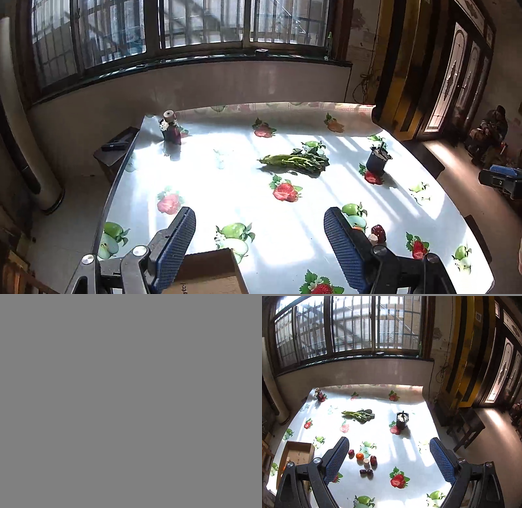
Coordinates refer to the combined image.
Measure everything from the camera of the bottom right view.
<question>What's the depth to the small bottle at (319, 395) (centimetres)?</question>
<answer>About 65.8 cm.</answer>
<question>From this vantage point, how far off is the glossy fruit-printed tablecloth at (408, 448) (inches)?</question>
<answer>About 17.3 in.</answer>
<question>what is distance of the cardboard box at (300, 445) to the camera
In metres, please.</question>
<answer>About 0.366 m.</answer>
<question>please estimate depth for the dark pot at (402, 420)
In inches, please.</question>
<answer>About 19.8 in.</answer>
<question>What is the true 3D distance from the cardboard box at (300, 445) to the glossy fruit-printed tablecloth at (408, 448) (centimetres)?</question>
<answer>About 53.9 cm.</answer>
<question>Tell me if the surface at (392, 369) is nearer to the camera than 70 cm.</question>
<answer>No.</answer>
